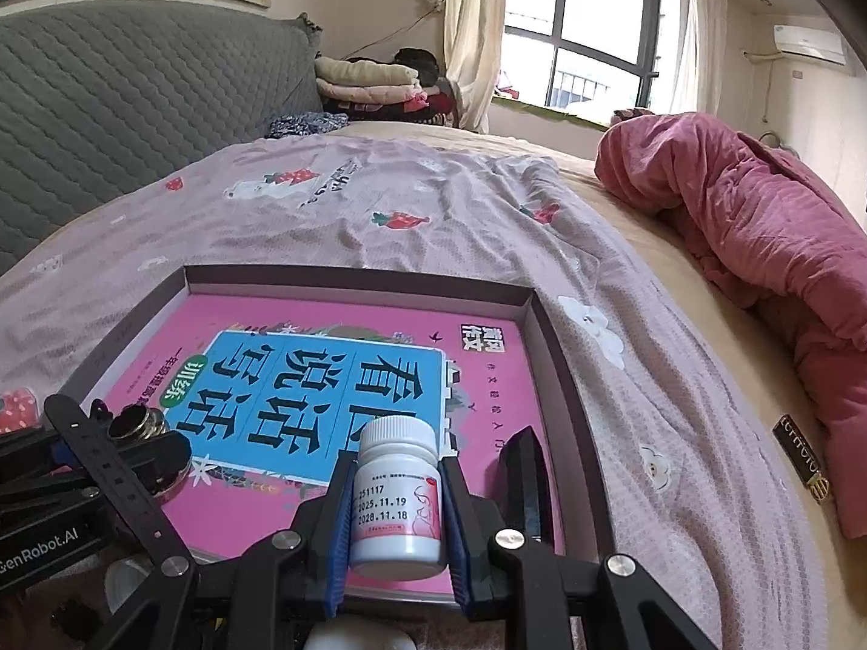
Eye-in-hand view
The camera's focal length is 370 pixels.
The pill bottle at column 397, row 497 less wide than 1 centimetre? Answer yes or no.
no

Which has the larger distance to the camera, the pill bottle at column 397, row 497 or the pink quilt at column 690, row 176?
the pink quilt

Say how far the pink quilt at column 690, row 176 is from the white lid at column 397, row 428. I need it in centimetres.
79 centimetres

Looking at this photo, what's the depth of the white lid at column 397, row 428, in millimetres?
112 millimetres

